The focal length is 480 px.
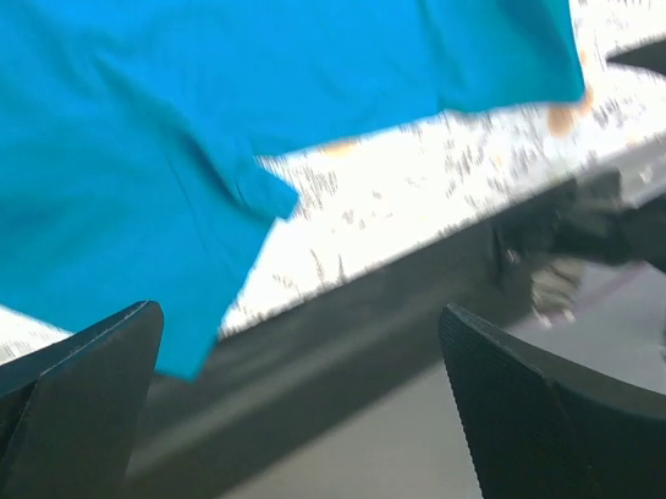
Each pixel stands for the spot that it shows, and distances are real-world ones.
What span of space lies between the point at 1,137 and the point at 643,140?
62.6cm

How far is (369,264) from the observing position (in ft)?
1.260

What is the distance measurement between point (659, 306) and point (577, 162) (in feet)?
0.991

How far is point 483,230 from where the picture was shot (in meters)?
0.450

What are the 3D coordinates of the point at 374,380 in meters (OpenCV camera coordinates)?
(0.035, 0.112, 0.411)

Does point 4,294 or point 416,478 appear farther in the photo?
point 416,478

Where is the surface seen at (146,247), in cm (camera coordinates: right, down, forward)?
(-11.3, -0.1, 28.3)

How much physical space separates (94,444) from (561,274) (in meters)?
0.520

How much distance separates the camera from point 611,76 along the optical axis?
0.512m

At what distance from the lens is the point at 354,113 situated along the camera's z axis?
34.7cm

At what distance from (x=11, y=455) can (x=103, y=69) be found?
0.235 meters

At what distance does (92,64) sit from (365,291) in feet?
0.810

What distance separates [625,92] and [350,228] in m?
0.373

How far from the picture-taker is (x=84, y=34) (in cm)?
24.5

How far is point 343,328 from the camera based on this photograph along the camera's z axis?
38.2 centimetres

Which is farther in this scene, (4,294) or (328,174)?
(328,174)

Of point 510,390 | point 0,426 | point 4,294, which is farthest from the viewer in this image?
point 4,294

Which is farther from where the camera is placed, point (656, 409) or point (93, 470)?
point (93, 470)

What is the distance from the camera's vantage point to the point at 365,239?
37.7 cm

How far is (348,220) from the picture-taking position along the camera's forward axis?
0.365 metres

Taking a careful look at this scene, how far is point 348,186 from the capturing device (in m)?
0.359

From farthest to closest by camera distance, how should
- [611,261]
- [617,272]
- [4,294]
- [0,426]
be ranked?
[617,272]
[611,261]
[4,294]
[0,426]

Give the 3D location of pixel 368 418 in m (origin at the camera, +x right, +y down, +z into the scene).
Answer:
(0.030, 0.147, 0.416)
